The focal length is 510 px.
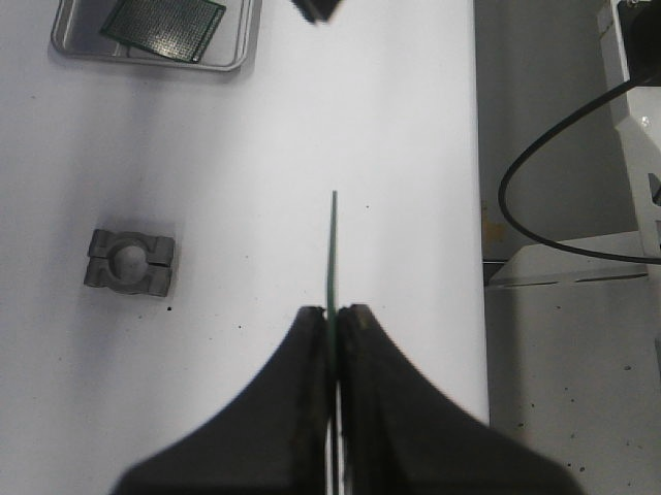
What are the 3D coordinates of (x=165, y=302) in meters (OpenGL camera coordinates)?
(-0.110, -0.052, -0.337)

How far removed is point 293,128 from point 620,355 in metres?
0.489

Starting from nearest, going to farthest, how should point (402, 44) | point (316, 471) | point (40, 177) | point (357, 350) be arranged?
point (316, 471) < point (357, 350) < point (40, 177) < point (402, 44)

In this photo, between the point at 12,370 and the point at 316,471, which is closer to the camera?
the point at 316,471

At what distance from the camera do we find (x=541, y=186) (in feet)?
3.934

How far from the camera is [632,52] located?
15.75 inches

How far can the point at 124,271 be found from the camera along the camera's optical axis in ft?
1.106

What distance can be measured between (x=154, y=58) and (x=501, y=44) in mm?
1134

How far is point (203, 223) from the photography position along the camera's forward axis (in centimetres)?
35.4

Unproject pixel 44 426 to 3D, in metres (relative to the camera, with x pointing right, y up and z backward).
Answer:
(-0.175, -0.124, -0.312)

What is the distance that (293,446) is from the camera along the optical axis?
6.3 centimetres

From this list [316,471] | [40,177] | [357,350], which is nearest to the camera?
[316,471]

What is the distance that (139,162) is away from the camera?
0.364m

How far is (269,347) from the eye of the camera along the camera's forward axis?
333 millimetres

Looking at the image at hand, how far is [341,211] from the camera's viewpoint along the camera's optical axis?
362 millimetres

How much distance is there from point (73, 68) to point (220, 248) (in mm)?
179

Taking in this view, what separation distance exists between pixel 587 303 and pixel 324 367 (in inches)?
25.82

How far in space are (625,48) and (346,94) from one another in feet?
0.732

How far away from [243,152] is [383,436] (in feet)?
1.054

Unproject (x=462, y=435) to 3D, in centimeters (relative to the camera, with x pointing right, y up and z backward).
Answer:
(1.7, -2.7, -6.6)

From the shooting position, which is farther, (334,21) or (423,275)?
(334,21)

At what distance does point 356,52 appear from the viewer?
1.312ft

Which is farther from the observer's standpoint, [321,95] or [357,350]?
[321,95]
